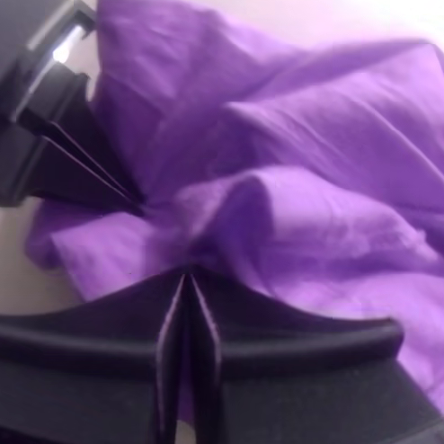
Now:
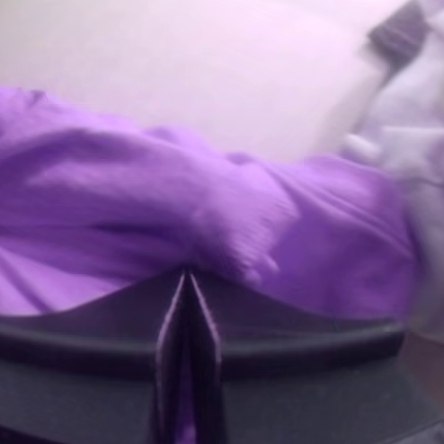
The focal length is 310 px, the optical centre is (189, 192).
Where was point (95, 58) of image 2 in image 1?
[266, 24]
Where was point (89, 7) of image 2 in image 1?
out of view
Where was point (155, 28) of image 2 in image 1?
[326, 0]
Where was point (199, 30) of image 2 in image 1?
[372, 9]
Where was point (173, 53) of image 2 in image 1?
[354, 29]
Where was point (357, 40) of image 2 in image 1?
out of view
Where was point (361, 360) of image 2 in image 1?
on the gripper
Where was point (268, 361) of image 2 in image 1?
on the gripper
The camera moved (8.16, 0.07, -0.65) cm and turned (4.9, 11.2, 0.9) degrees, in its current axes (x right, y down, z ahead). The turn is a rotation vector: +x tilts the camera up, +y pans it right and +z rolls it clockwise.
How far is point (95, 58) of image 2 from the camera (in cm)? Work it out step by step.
In image 1: (266, 24)
Lens distortion: too large to triangulate
Depth ≈ 20.4 cm
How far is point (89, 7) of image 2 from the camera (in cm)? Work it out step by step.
In image 1: out of view, so can't triangulate
Depth ≈ 22.9 cm
